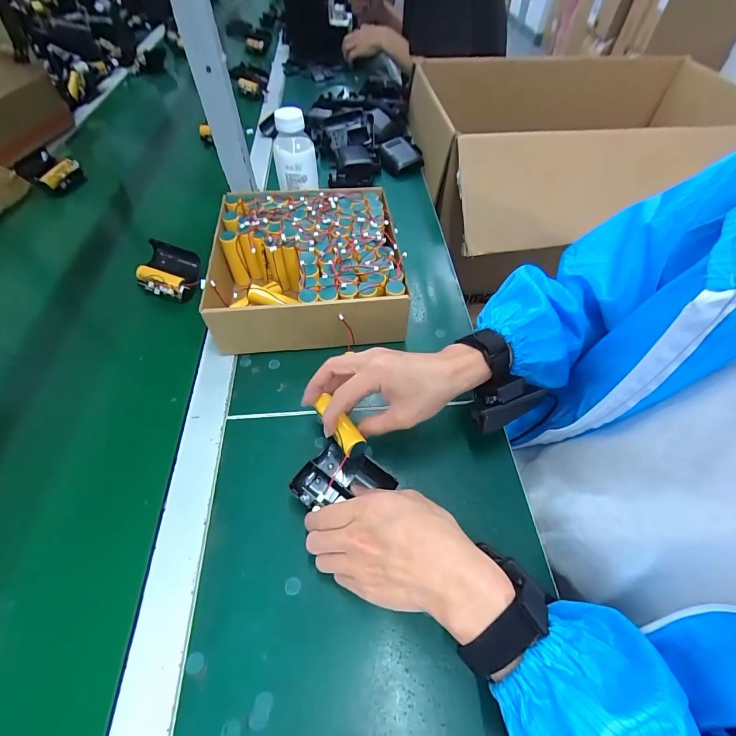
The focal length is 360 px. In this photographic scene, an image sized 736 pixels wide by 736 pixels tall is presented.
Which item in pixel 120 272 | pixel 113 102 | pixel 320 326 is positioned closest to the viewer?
pixel 320 326

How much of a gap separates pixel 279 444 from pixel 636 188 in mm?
684

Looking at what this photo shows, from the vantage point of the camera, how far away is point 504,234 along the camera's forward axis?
590 mm

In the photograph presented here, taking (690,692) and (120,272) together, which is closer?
(690,692)

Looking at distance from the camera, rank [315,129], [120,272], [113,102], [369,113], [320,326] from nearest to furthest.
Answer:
[320,326], [369,113], [315,129], [120,272], [113,102]

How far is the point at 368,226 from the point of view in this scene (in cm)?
47.9

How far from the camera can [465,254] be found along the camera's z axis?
59.3 centimetres

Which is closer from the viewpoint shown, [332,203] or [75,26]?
[332,203]

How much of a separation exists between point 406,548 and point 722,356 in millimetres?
219

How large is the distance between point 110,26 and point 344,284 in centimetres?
145.7

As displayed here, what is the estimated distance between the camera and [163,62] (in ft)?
3.772

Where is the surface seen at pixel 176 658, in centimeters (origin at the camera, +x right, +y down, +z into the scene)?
(-14.4, 21.9, 26.9)

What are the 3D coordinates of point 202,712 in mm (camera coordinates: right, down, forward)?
(-117, 244, 252)

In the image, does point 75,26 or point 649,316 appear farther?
point 75,26

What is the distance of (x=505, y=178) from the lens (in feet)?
1.919

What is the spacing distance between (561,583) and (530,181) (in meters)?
0.573

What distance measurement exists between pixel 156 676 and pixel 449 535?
0.238 m

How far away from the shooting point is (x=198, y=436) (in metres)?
0.379

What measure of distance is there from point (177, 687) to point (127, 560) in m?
0.502

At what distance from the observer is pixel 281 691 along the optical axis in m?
0.259

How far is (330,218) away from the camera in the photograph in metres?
0.489

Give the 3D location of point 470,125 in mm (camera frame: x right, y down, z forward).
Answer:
(275, -651, 991)

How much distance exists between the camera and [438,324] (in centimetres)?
47.6
